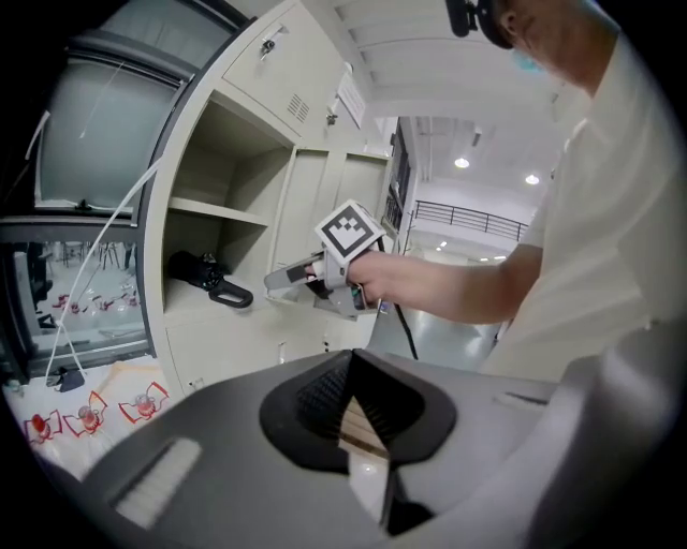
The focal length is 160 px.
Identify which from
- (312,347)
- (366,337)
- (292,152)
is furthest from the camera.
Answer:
(366,337)

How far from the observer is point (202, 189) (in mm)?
462

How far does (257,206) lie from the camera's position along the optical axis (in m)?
0.458

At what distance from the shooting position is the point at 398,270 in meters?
0.217

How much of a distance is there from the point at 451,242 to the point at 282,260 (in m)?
6.738

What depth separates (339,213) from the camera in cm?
20.5

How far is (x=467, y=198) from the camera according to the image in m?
5.045

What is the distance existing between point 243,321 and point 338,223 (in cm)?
34.7

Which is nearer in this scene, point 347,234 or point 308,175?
point 347,234

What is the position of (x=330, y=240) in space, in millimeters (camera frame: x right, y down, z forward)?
(-19, -42, 208)

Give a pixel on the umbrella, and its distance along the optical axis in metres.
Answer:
[202,270], 0.332 metres

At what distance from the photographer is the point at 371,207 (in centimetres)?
36.7

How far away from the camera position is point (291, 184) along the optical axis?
0.383m

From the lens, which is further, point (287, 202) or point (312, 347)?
point (312, 347)

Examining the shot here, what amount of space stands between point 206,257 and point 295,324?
0.359 metres

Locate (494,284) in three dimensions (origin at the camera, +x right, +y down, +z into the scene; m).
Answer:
(0.207, 0.016, 0.177)

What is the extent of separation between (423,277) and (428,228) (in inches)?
263.79

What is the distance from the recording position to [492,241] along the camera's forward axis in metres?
4.789
